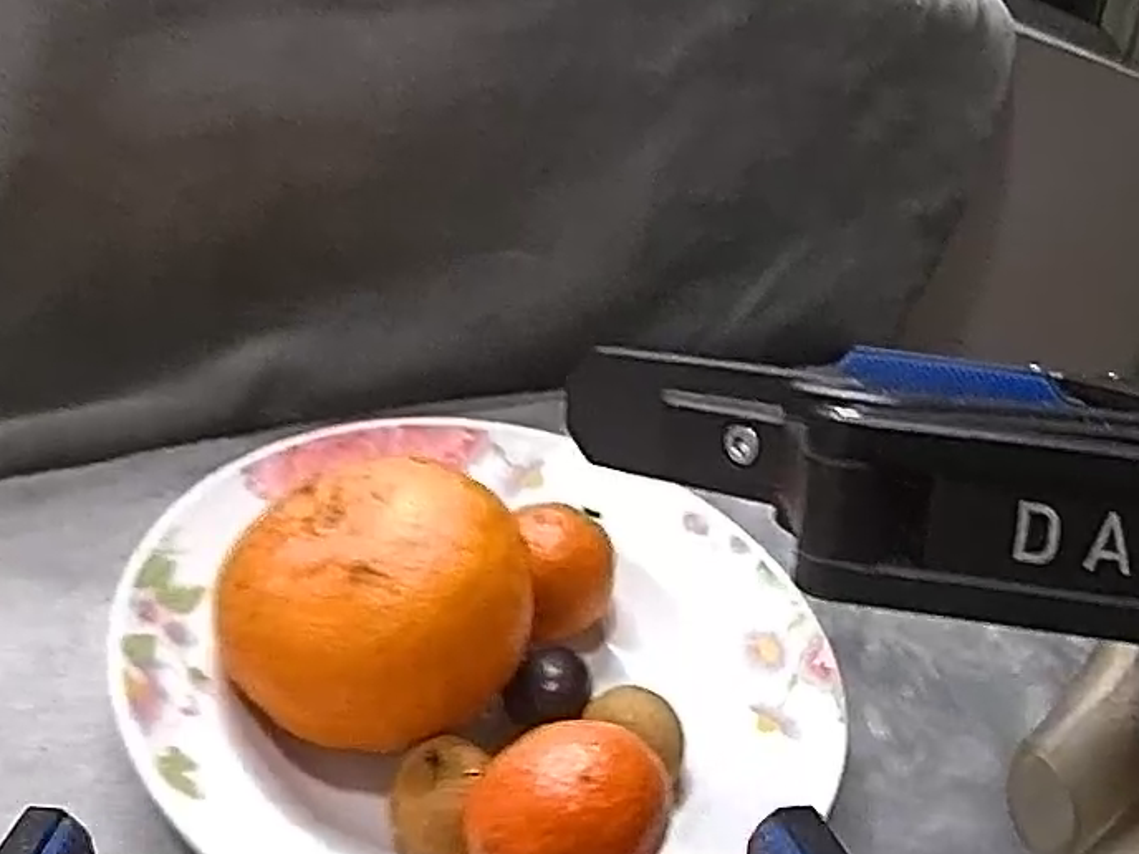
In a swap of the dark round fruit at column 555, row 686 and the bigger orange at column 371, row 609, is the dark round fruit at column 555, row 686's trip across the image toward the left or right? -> Left
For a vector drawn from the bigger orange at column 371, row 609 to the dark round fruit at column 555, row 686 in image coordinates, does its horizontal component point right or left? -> Right
